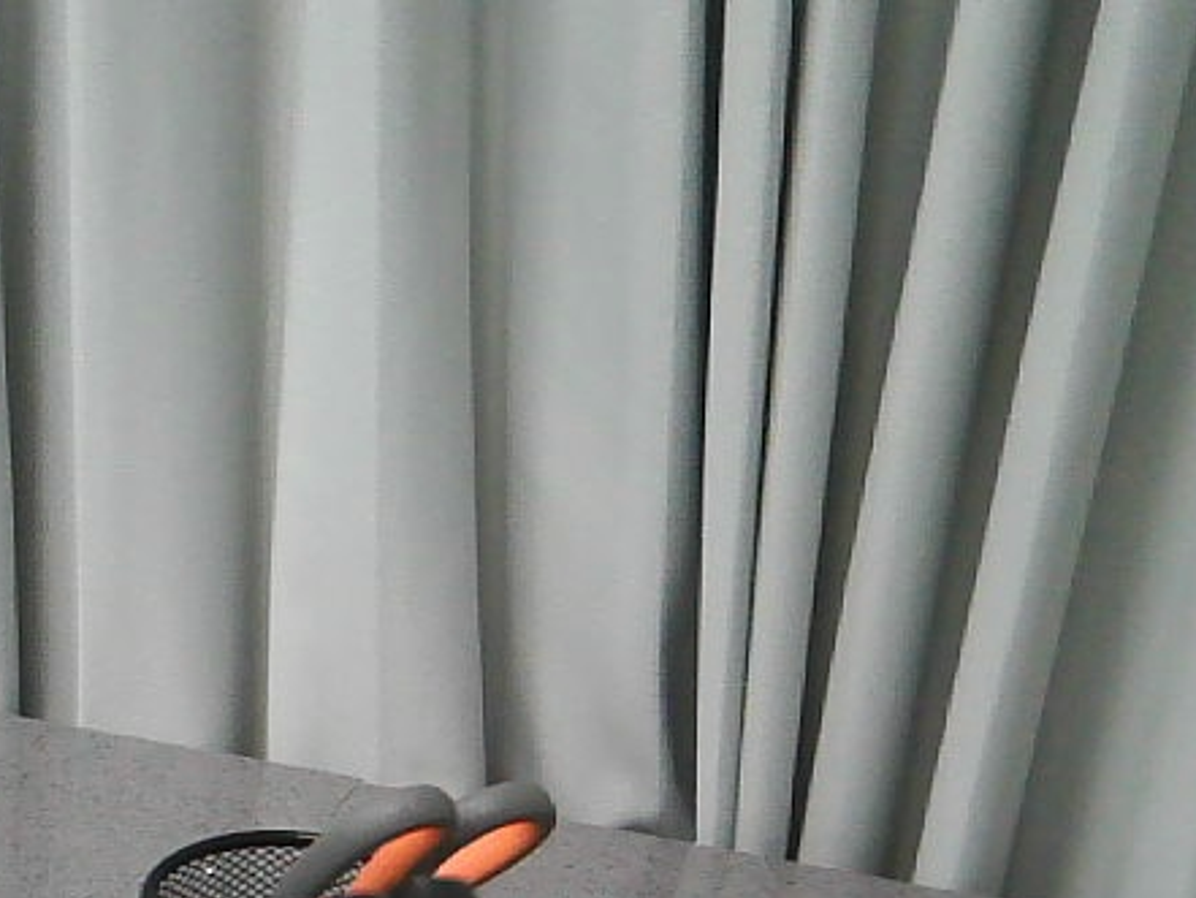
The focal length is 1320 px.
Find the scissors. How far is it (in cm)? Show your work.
Position in the image: (391, 834)
Edge pixels: (278, 887), (543, 790)
Apparent size = sqrt((543 - 278)**2 + (887 - 790)**2) = 282 px
Actual size ~ 7.5 cm
Depth = focal length * actual size / apparent size = 1320 * 7.5 / 282 = 35.1 cm
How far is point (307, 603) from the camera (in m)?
0.73
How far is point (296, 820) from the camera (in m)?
0.69
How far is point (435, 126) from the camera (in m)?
0.66
